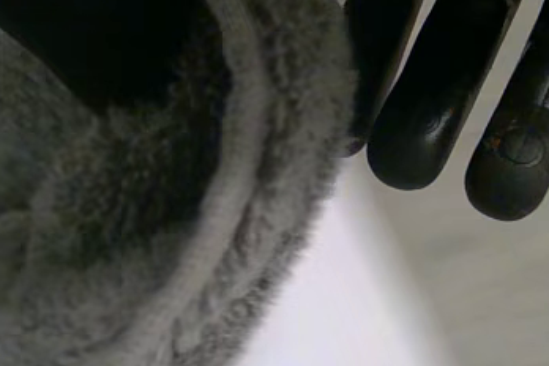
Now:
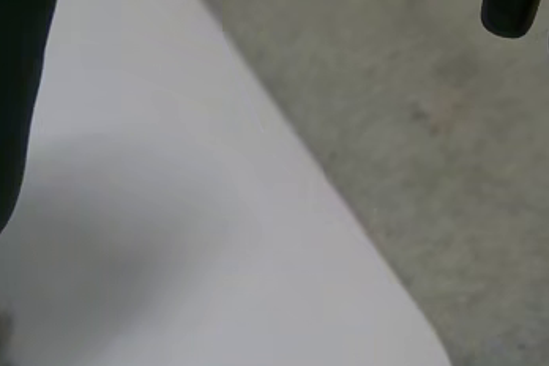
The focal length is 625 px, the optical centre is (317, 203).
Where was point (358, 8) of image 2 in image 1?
[525, 313]
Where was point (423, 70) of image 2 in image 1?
out of view
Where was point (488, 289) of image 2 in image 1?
out of view
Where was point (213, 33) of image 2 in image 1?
[390, 312]
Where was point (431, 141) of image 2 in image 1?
out of view
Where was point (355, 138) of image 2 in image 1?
out of view
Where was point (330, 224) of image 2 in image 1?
out of view
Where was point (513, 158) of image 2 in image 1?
out of view
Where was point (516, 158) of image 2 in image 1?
out of view
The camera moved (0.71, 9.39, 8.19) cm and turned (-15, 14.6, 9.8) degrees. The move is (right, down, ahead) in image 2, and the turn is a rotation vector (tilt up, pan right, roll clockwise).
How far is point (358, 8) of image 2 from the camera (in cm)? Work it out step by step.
Same point in image 1: (525, 313)
Lens distortion: small
Corrected for the turn = (525, 313) rotated by (15, -14.6, -9.8) degrees = (359, 125)
Parallax in y = 125 − 8 = 117 px
Pixels from centre = 125 − 203 = -78 px
Depth = (focal length × move down − pixels from centre × move ahead) ÷ parallax = (625 × 9.39 − (-78) × 8.19) ÷ 117 = (5868.75 − (-638.82)) ÷ 117 = 6507.57 ÷ 117 = 55.6 cm
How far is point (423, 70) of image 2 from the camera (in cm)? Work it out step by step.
Same point in image 1: out of view, so can't triangulate
Depth ≈ 55.4 cm
